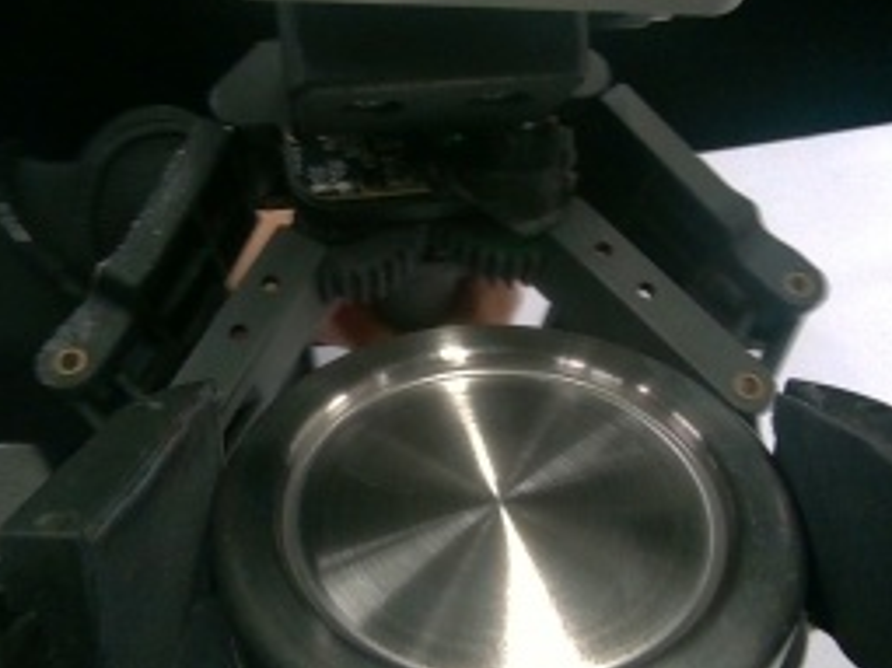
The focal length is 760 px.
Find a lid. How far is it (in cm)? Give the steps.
Pixel: (501, 526)
Opposite edges: (215, 564), (802, 564)
Size in pixels = 802 − 215 = 587 px
True size ≈ 6.0 cm
Distance = focal length × true size / size in pixels = 760 × 6.0 / 587 = 7.8 cm
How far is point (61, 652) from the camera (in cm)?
6.3
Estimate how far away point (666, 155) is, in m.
0.129
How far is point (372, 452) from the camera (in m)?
0.086
